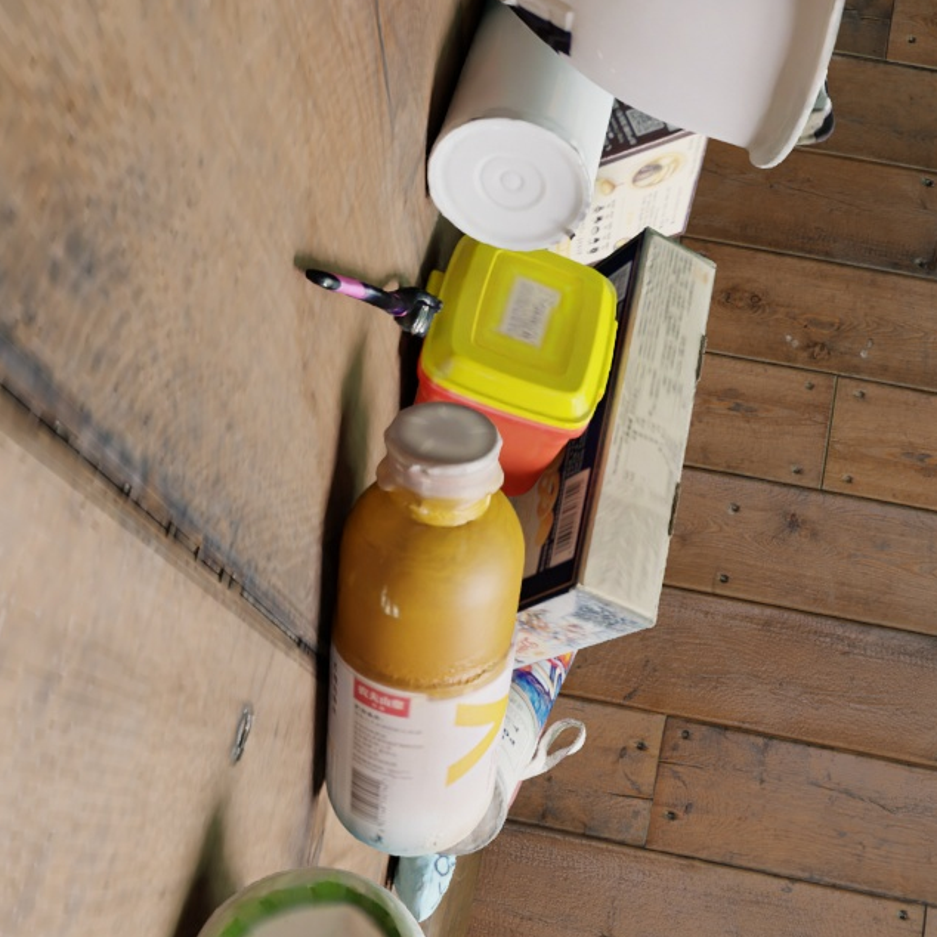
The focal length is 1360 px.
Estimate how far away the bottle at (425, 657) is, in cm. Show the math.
Edge pixels: (445, 402), (405, 857)
Real size parallel to the image plane ≈ 16.7 cm
Size in the image = √((445 − 405)² + (857 − 402)²) = 457 px
Depth = focal length × real size ÷ size in the image = 1360 × 16.7 ÷ 457 = 49.7 cm
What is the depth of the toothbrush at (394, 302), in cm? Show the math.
Edge pixels: (305, 270), (427, 334)
Real size parallel to the image plane ≈ 4.4 cm
Size in the image = √((427 − 305)² + (334 − 270)²) = 138 px
Depth = focal length × real size ÷ size in the image = 1360 × 4.4 ÷ 138 = 43.4 cm
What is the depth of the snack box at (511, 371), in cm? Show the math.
Edge pixels: (515, 251), (515, 496)
Real size parallel to the image plane ≈ 10.4 cm
Size in the image = 496 − 251 = 245 px
Depth = focal length × real size ÷ size in the image = 1360 × 10.4 ÷ 245 = 57.7 cm
